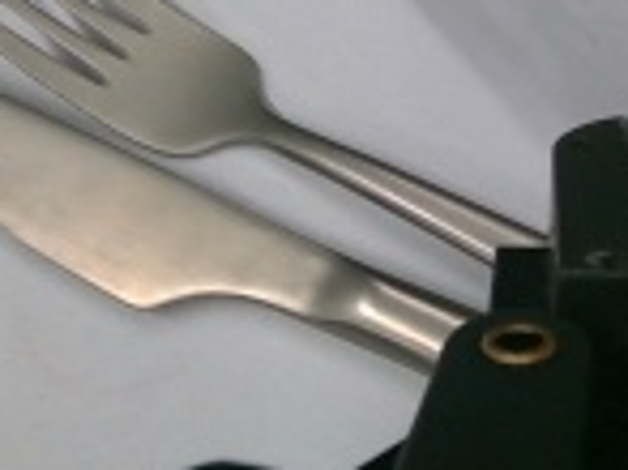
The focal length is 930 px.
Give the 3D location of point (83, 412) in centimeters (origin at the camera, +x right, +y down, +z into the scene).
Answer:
(-3.2, 2.5, 15.2)

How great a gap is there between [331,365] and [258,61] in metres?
0.056

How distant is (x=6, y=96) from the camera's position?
6.91 inches

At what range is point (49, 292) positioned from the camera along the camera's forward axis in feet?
0.529

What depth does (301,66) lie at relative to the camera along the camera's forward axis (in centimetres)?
16.2

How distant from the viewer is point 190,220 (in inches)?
6.06

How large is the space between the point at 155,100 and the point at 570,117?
0.070m

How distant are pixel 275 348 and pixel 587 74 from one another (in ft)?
0.213

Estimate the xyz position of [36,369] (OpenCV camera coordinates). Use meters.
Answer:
(-0.040, 0.020, 0.157)

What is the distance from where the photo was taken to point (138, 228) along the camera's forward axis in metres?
0.157

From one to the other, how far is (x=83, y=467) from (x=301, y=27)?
77mm

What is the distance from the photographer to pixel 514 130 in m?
0.146

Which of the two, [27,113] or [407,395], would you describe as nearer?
[407,395]

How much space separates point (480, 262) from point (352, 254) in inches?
0.78

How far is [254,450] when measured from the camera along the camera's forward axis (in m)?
0.142

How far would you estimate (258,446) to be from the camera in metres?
0.142

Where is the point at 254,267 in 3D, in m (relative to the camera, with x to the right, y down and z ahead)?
(-0.008, 0.005, 0.147)

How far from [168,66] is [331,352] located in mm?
59

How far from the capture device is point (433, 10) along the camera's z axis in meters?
0.159
